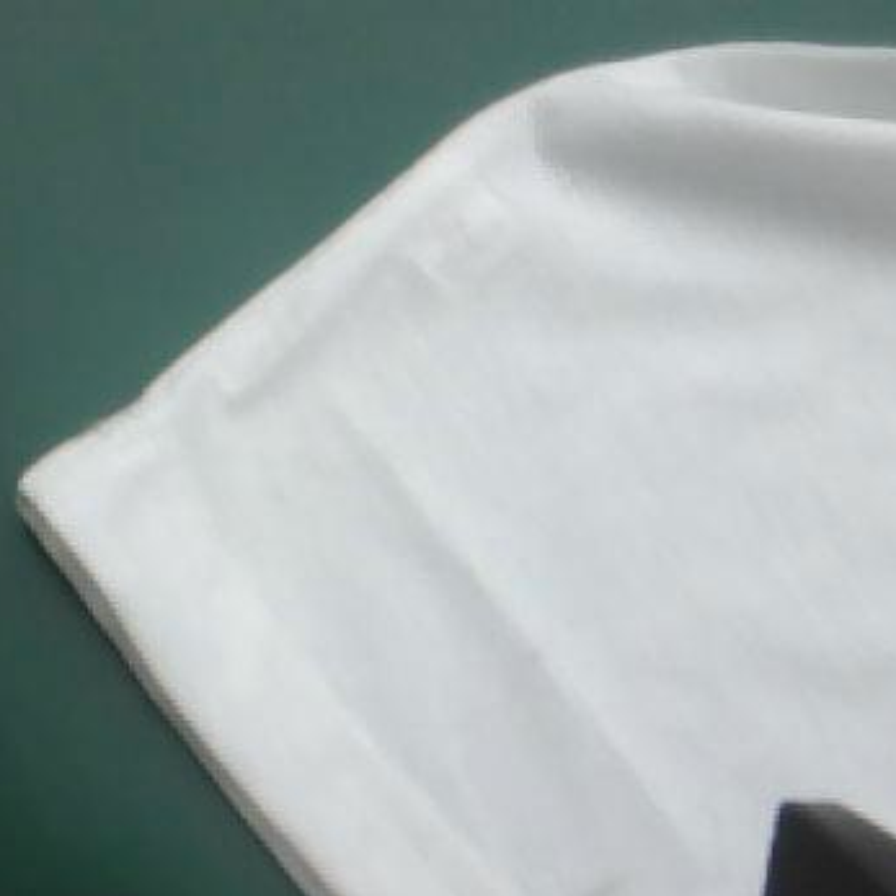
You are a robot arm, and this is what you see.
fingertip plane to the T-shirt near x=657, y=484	12.1 centimeters.
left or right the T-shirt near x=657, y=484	Right.
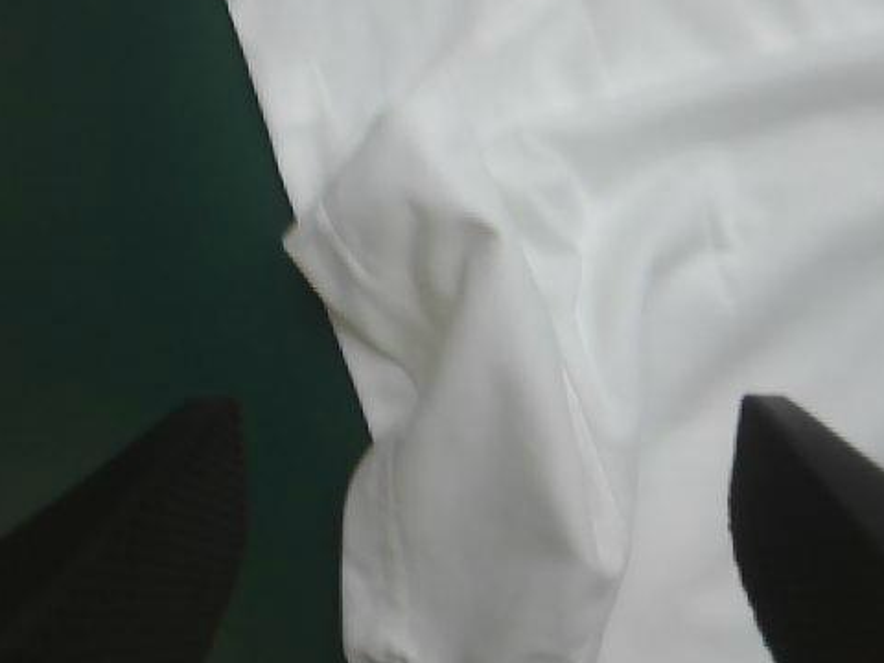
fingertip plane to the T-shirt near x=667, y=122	21.4 centimeters.
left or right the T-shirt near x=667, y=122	Right.
